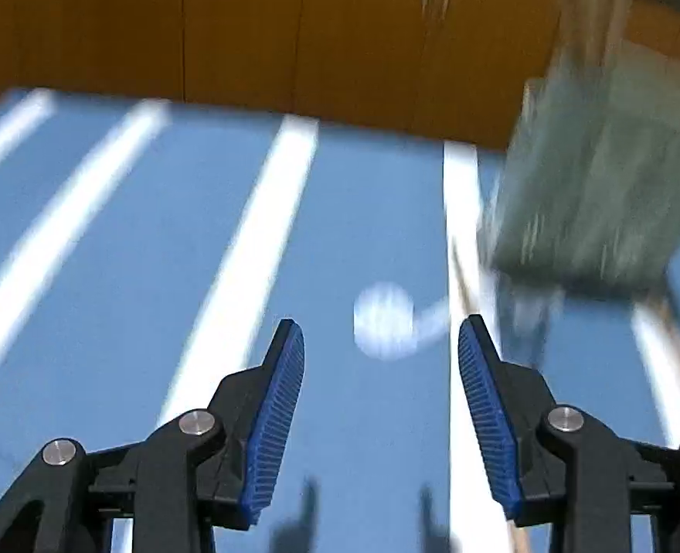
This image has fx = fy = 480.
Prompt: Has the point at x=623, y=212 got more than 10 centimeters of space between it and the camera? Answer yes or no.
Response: yes

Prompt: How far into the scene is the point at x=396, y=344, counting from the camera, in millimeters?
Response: 252

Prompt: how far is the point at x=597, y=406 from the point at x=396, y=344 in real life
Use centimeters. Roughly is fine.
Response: 12

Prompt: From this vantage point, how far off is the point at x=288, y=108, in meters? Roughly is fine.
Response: 1.47

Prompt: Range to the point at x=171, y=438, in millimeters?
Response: 77

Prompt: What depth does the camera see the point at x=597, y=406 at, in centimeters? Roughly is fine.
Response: 23

